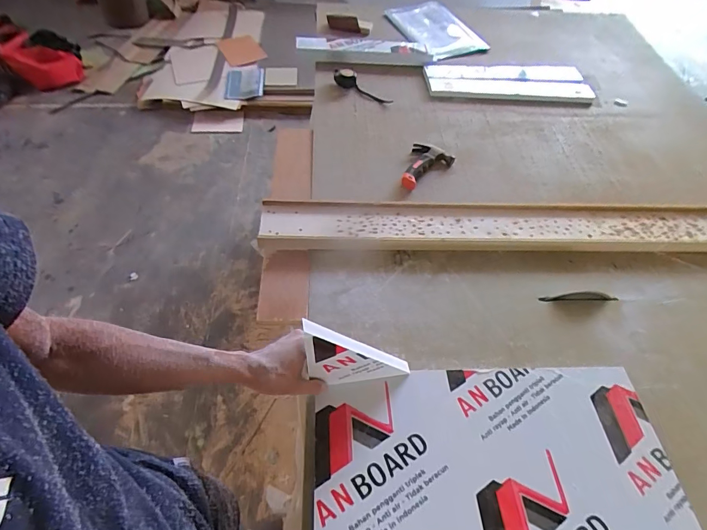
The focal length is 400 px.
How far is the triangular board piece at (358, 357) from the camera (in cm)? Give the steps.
Edges: (301, 327), (409, 373)
Real span across the line of sight ≈ 16.3 cm
Apparent span = √((409 - 301)² + (373 - 327)²) = 117 px
Distance from the camera = focal length · real span / apparent span = 400 · 16.3 / 117 = 55.7 cm
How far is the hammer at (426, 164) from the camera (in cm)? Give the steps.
Edges: (426, 144), (410, 191)
Real span across the line of sight ≈ 12.1 cm
Apparent span = √((426 - 410)² + (191 - 144)²) = 50 px
Distance from the camera = focal length · real span / apparent span = 400 · 12.1 / 50 = 96.8 cm
